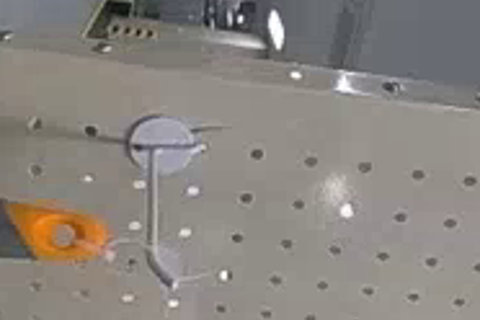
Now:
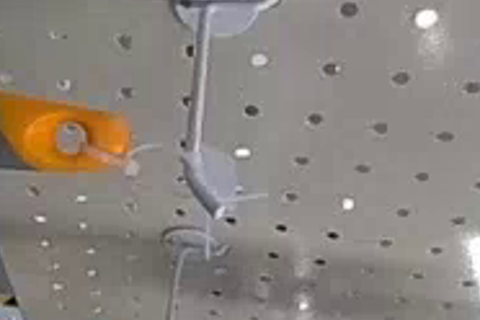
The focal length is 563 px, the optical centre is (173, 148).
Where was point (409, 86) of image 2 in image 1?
[304, 210]
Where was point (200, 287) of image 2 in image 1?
out of view
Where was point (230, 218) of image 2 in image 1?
out of view
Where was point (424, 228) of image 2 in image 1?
out of view
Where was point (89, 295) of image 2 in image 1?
out of view
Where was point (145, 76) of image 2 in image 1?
[103, 204]
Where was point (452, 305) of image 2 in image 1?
out of view
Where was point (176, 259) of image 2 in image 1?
out of view
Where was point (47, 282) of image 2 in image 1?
out of view
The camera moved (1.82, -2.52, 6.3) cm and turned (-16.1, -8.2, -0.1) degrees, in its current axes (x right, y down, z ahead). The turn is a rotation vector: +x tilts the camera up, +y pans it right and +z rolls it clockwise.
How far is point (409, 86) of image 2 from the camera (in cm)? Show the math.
Same point in image 1: (304, 210)
Lens distortion: small
Without the rotation = (304, 210) rotated by (16.1, 8.2, 0.1) degrees = (395, 50)
Parallax in y = 50 − 86 = -36 px
Pixels from centre = 50 − 148 = -98 px
Depth = (focal length × move down − pixels from centre × move ahead) / parallax = (563 × (-2.52) − (-98) × 6.3) / (-36) = (-1418.76 − (-617.4)) / (-36) = -801.36 / (-36) = 22.3 cm
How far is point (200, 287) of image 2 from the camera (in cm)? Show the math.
Same point in image 1: out of view, so can't triangulate
Estimated depth ≈ 38.3 cm
